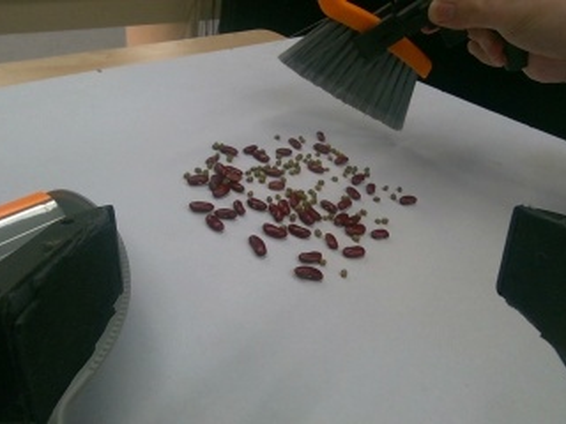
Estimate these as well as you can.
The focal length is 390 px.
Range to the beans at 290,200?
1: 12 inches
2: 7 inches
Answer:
1
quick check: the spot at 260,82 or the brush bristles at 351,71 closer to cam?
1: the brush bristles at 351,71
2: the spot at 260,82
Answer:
1
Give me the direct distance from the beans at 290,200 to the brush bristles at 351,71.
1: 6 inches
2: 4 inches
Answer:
1
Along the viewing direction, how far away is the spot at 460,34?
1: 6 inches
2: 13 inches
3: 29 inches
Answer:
2
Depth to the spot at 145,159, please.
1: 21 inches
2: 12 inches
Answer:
2
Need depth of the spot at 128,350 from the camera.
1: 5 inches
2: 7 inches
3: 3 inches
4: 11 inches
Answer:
2
